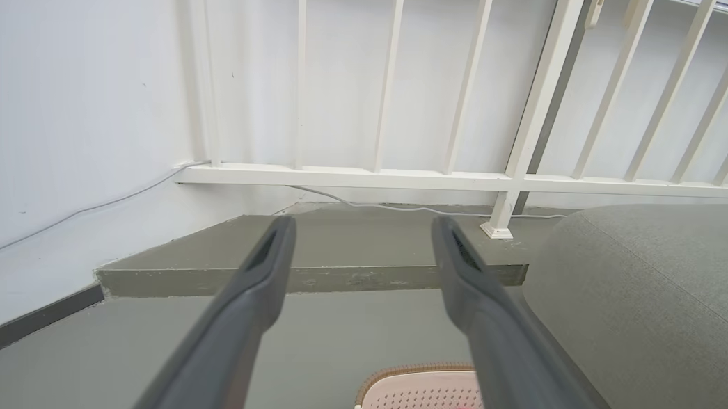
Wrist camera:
**If you measured from the camera, would the surface at 708,340 or the surface at 587,337 be closer?**
The surface at 708,340

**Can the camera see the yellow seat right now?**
Nope

**Point to the white-painted railing. Don't guess: give "unknown" if it isn't shown.**
394,175

**Estimate depth: the surface at 314,311. (Unit: inches)**
Around 30 in

